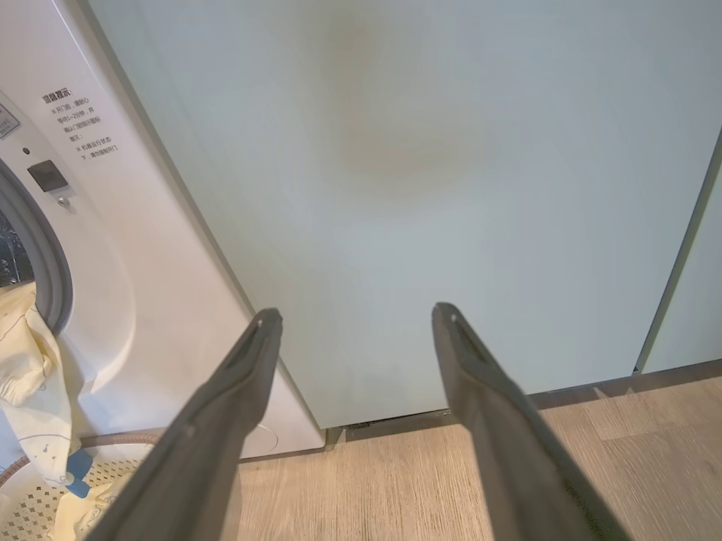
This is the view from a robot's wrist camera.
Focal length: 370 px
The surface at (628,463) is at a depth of 47.4 cm.
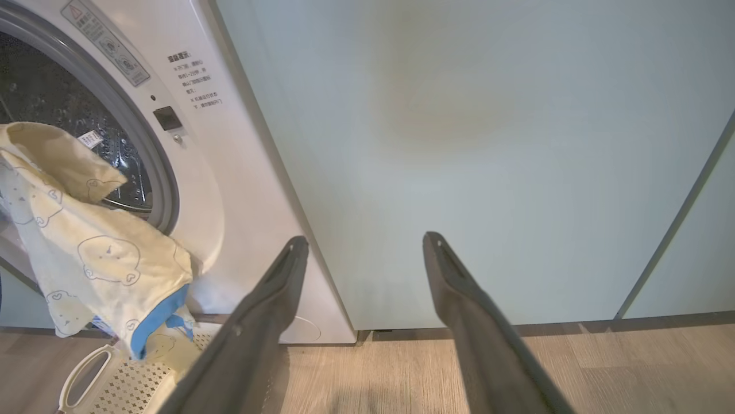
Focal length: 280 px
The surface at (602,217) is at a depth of 30.9 cm.
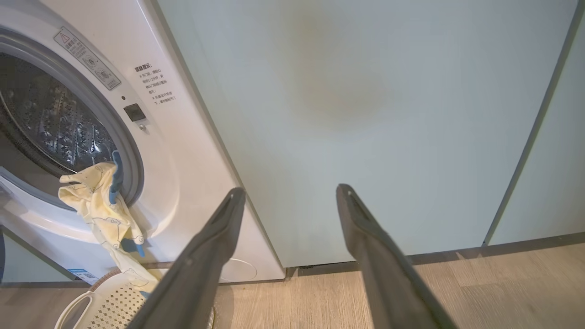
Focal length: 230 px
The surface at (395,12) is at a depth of 21.4 cm.
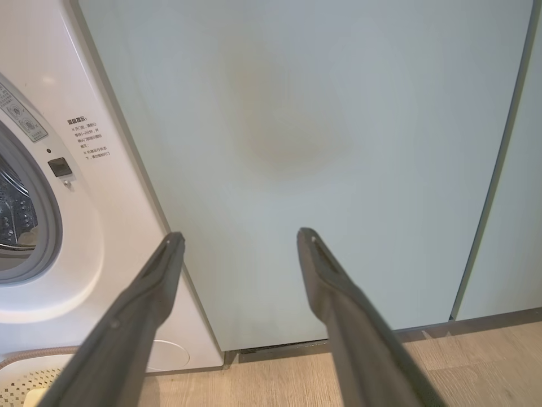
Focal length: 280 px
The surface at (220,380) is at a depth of 55.2 cm.
